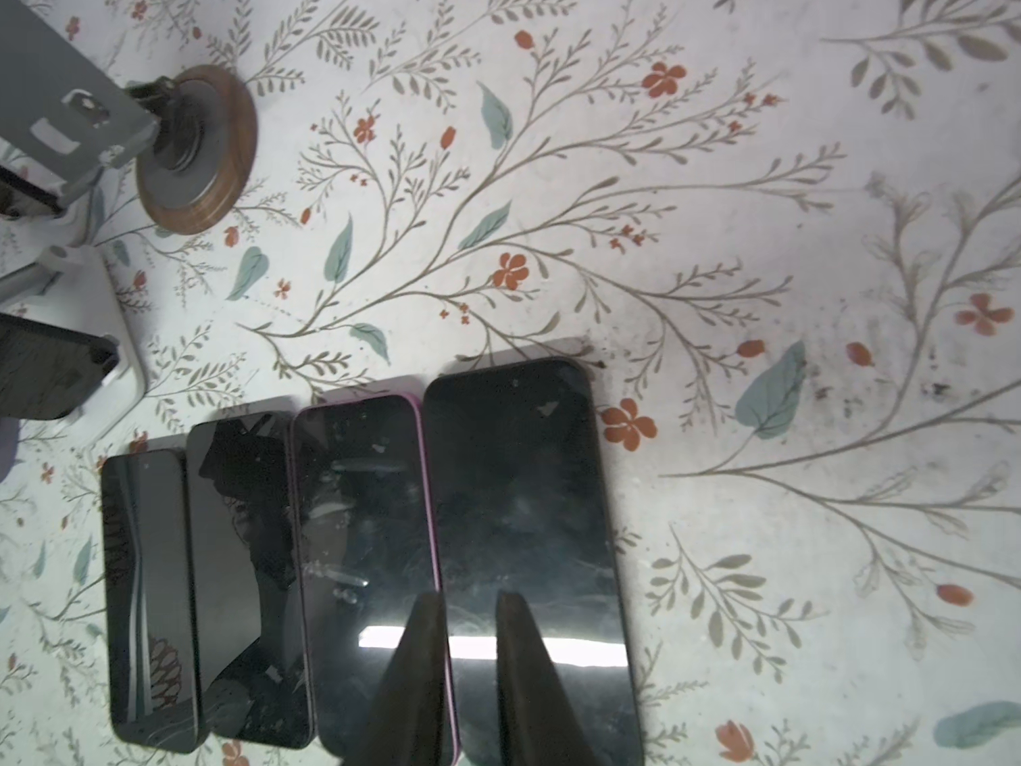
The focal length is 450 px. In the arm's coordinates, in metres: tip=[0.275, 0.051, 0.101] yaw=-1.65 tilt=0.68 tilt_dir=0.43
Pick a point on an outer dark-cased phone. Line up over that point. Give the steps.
Outer dark-cased phone: at (257, 708)
Where the gripper would land: (547, 527)
Error right in the picture ≈ -0.144 m
Error up in the picture ≈ -0.091 m
Picture right, in the arm's axes = (cos(yaw), sin(yaw)) = (cos(-1.65), sin(-1.65)) = (-0.079, -0.997)
Picture up, in the arm's axes = (-sin(yaw), cos(yaw)) = (0.997, -0.079)
Move = error right × picture right + error up × picture up = -0.144 × (-0.079, -0.997) + (-0.091) × (0.997, -0.079) = (-0.079, 0.151) m
Target = tip + move = (0.275, 0.051) + (-0.079, 0.151) = (0.196, 0.202) m
Length of the move = √((-0.079)² + 0.151²) = 0.170 m
Lined up already (within 0.02 m)? 0.170 ≥ 0.02, so no
